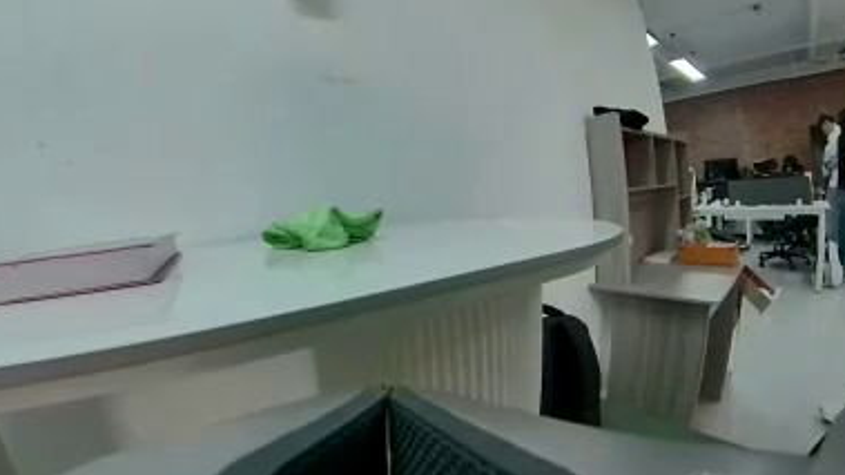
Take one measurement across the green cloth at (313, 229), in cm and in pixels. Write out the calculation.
Real size ≈ 12.6 cm
Opposite edges: (266, 229), (375, 229)
Apparent size = 375 - 266 = 109 px
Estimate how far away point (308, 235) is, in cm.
33.1
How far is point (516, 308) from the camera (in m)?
0.289
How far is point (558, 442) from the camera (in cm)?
6.8
